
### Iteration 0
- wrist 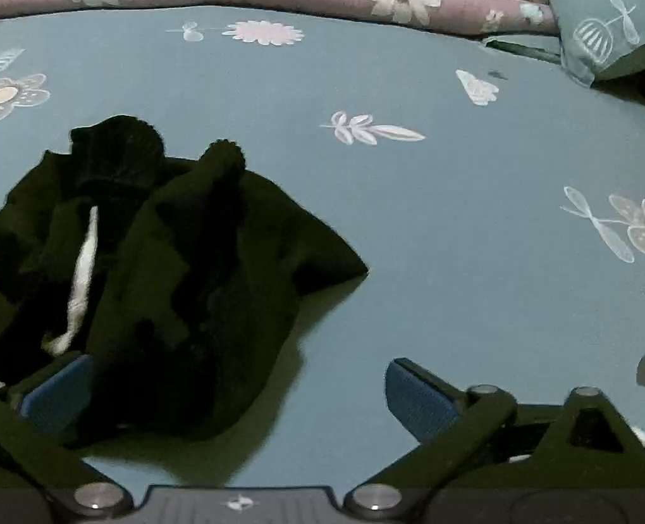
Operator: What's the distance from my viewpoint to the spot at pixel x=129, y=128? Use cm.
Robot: 29.3 centimeters
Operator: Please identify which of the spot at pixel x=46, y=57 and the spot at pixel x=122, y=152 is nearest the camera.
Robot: the spot at pixel x=122, y=152
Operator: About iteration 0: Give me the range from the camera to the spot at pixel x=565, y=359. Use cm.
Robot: 34.4 centimeters

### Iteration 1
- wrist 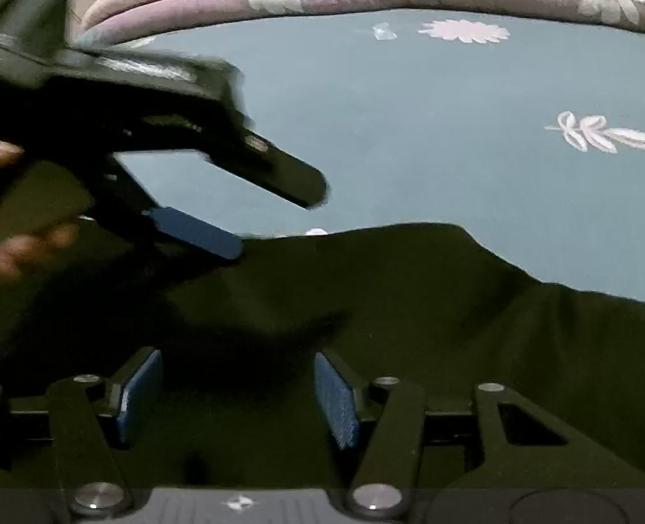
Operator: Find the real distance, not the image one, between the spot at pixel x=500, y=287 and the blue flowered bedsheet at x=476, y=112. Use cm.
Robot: 25.8 centimeters
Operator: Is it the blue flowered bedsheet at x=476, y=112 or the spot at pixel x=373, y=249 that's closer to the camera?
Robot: the spot at pixel x=373, y=249
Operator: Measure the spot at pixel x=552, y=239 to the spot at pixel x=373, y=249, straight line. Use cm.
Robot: 12.1 centimeters
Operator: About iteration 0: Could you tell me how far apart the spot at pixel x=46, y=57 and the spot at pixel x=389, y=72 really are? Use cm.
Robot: 60.3 centimeters
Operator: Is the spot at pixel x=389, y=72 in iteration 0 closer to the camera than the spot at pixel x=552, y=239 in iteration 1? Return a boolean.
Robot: false

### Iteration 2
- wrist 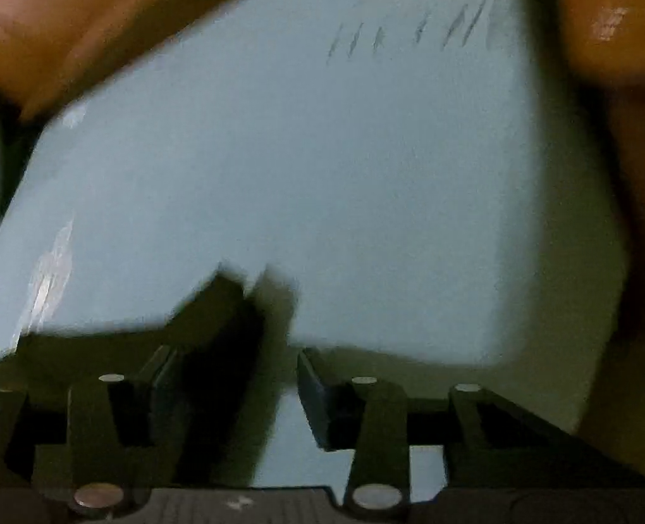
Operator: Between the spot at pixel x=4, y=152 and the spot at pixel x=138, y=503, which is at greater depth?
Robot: the spot at pixel x=4, y=152
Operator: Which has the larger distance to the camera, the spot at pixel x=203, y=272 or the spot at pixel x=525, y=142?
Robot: the spot at pixel x=203, y=272
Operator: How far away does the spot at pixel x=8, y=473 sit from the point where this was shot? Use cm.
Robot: 5.5 centimeters
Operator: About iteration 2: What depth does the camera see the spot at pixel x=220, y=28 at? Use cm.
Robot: 37.4 centimeters
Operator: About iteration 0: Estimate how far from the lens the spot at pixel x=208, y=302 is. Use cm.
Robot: 26.0 centimeters
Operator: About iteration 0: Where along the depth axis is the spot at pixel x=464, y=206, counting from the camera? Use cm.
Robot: 47.1 centimeters
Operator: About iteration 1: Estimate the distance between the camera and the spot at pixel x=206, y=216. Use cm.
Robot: 35.3 centimeters
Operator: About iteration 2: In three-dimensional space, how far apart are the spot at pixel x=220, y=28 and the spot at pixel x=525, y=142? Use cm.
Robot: 32.2 centimeters
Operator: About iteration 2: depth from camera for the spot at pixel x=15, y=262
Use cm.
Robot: 55.6 centimeters
